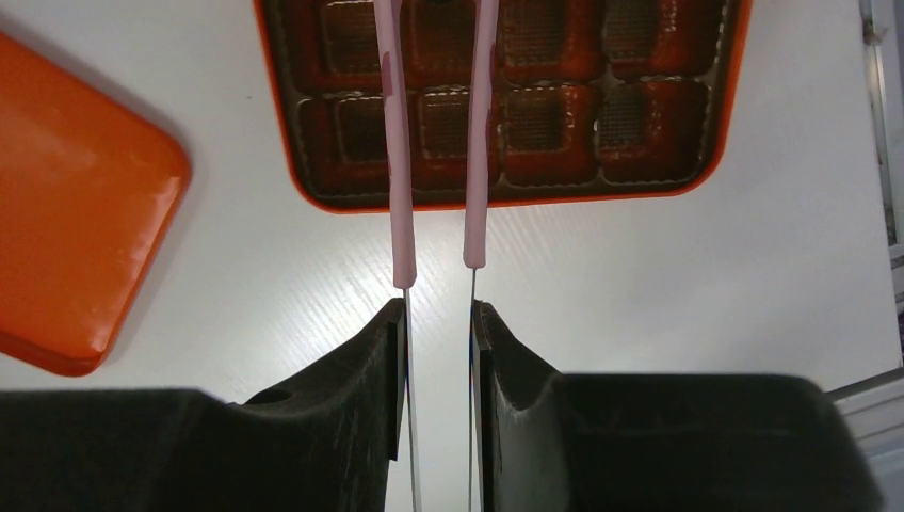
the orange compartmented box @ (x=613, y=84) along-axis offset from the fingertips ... 9.6 cm
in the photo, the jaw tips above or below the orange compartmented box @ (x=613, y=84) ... below
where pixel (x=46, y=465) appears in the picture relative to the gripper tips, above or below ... below
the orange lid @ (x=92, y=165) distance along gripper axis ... 11.3 cm
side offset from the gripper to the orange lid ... 19.4 cm left
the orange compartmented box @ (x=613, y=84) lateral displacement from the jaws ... 6.9 cm right
